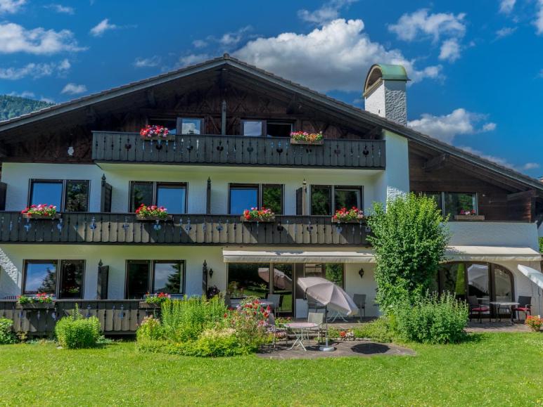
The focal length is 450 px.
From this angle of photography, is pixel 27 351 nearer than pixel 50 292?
Yes

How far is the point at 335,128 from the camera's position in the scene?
807 inches

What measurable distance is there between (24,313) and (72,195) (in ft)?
18.5

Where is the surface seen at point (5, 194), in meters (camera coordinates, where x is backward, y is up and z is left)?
(-18.62, 0.37, 10.80)

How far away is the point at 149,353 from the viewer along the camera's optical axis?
42.6 feet

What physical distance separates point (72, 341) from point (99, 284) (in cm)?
368

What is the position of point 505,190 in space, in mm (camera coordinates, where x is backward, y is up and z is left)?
(-20596, 618, -10778)

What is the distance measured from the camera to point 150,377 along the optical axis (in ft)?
35.0

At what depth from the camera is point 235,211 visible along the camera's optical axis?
1977cm

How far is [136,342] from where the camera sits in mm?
14852

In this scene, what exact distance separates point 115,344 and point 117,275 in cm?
457

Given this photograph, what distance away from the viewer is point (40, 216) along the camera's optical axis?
17040mm

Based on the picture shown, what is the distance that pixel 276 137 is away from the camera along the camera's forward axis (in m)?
18.8

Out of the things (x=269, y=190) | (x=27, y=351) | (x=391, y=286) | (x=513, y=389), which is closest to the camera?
(x=513, y=389)

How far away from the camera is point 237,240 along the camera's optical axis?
709 inches

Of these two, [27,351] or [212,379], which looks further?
[27,351]

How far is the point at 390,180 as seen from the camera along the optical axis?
62.8ft

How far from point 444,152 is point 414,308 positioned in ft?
24.7

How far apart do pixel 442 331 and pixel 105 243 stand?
1240 cm

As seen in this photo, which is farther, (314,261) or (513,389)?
(314,261)

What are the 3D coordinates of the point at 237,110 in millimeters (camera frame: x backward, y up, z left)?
(-20129, 4163, 1511)

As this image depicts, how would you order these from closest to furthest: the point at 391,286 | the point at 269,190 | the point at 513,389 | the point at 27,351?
the point at 513,389 → the point at 27,351 → the point at 391,286 → the point at 269,190

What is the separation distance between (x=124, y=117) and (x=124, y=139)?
208 cm
